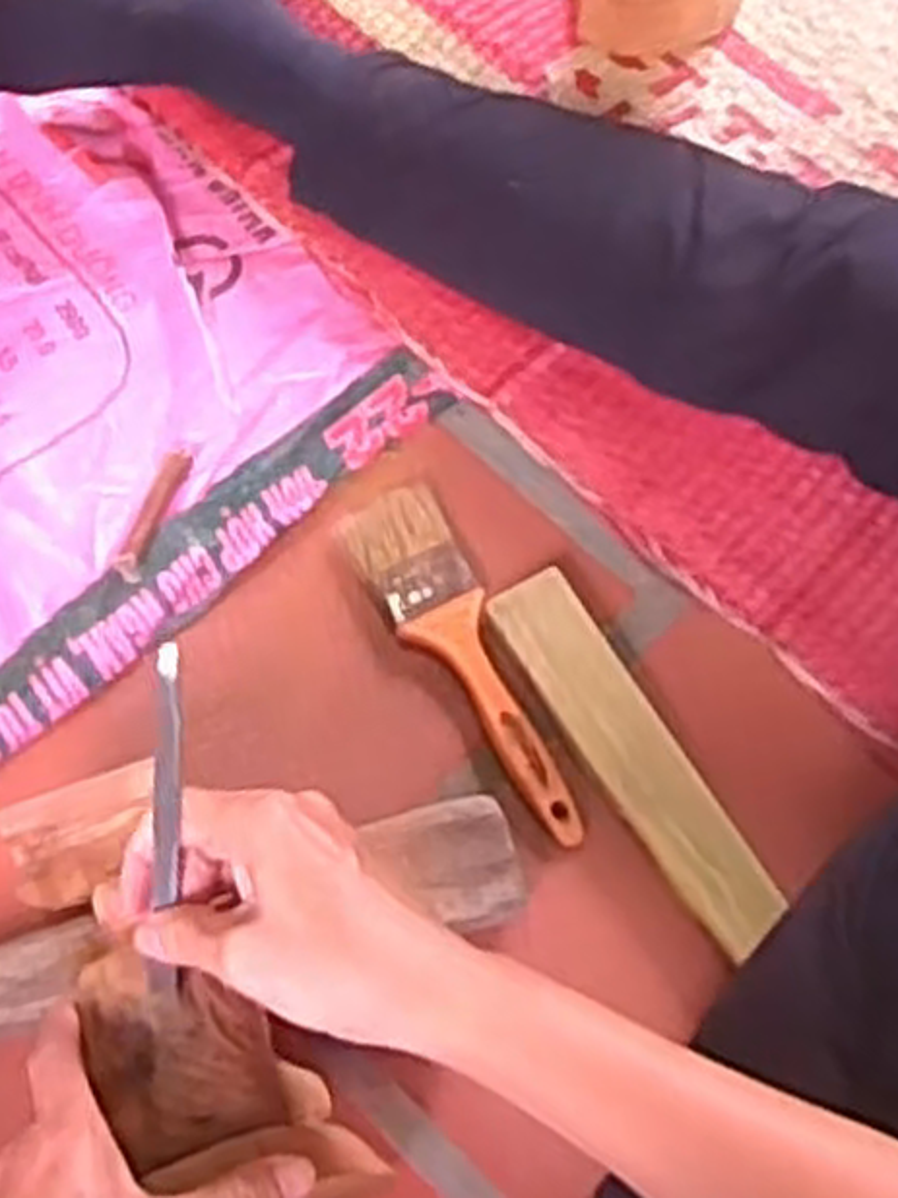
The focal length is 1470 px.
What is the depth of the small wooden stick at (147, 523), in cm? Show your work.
Opposite edges: (183, 449), (121, 576)
Actual size across the view ≈ 6.8 cm
Apparent size = √((183 − 121)² + (576 − 449)²) = 141 px
Depth = focal length × actual size ÷ apparent size = 1470 × 6.8 ÷ 141 = 70.9 cm
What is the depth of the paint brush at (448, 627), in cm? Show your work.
Opposite edges: (373, 497), (580, 843)
Actual size across the view ≈ 18.3 cm
Apparent size = √((580 − 373)² + (843 − 497)²) = 403 px
Depth = focal length × actual size ÷ apparent size = 1470 × 18.3 ÷ 403 = 66.8 cm
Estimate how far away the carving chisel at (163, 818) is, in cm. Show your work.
Opposite edges: (170, 639), (163, 997)
Actual size across the view ≈ 12.7 cm
Apparent size = √((170 − 163)² + (997 − 639)²) = 358 px
Depth = focal length × actual size ÷ apparent size = 1470 × 12.7 ÷ 358 = 52.1 cm
